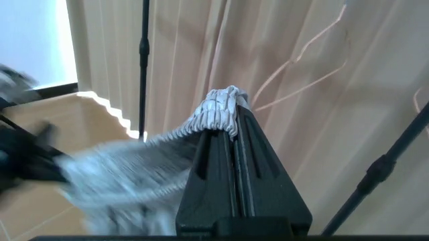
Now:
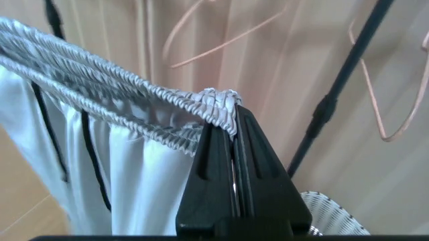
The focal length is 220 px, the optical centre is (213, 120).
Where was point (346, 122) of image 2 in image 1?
[400, 187]
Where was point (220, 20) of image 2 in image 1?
[280, 67]
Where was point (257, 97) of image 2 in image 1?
[304, 143]
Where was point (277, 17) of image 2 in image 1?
[336, 73]
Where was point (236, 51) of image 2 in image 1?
[290, 96]
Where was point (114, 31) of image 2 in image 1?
[182, 63]
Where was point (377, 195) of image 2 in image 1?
out of view
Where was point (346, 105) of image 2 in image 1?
[402, 169]
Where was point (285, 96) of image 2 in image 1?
[334, 148]
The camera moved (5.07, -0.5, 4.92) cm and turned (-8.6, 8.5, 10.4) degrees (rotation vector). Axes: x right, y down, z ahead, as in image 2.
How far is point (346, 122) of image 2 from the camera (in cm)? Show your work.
In image 1: (400, 187)
Lens distortion: small
With the camera's turn undone = (400, 187) rotated by (8.6, -8.5, -10.4) degrees = (352, 120)
Disparity in x = 352 - 346 = 6 px, too small to triangulate
Estimated depth ≈ 75.0 cm
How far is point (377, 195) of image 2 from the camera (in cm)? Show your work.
In image 1: out of view, so can't triangulate
Estimated depth ≈ 85.7 cm
